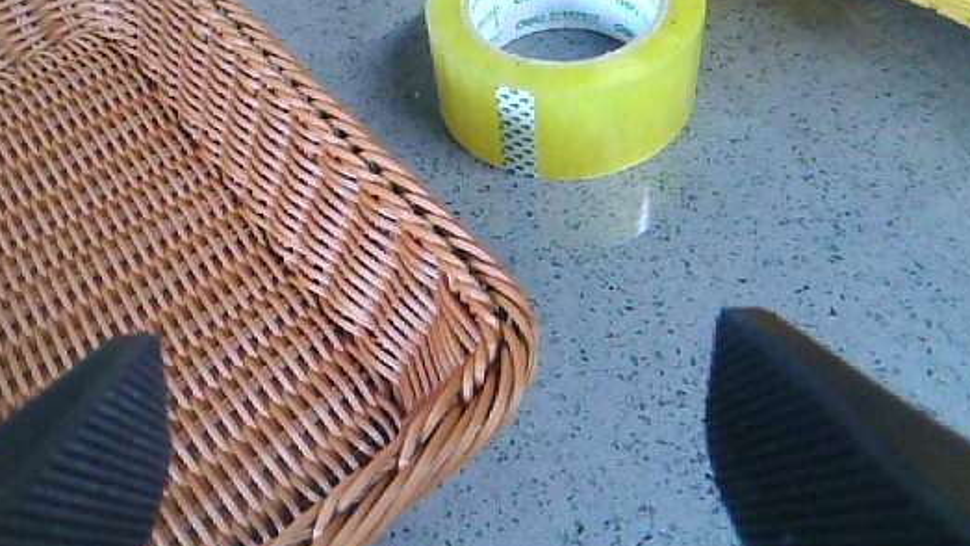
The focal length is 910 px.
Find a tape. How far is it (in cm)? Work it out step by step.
Pixel: (585, 117)
Edge pixels: (433, 50), (700, 50)
Size in the image = 700 − 433 = 267 px
Physical size ≈ 10.1 cm
Depth = focal length × physical size / size in the image = 910 × 10.1 / 267 = 34.4 cm
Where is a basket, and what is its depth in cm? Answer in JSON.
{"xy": [102, 158], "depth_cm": 37.9}
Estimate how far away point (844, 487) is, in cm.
7.8
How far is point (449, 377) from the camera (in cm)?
24.0
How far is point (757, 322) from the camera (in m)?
0.099
